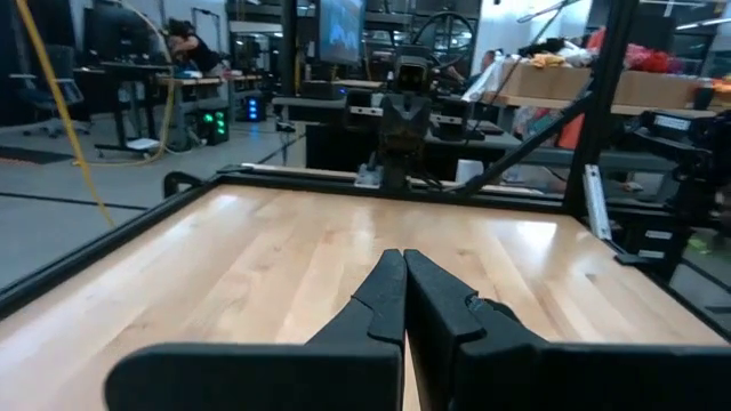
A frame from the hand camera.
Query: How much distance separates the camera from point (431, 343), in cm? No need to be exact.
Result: About 8 cm from the camera.
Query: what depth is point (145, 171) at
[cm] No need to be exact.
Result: Maybe 361 cm.
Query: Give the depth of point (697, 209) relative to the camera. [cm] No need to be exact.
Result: 72 cm, roughly.
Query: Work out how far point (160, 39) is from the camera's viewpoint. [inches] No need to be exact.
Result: That's 151 in.
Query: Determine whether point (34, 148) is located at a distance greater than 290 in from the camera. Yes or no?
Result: no
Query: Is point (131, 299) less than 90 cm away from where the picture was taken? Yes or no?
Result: yes
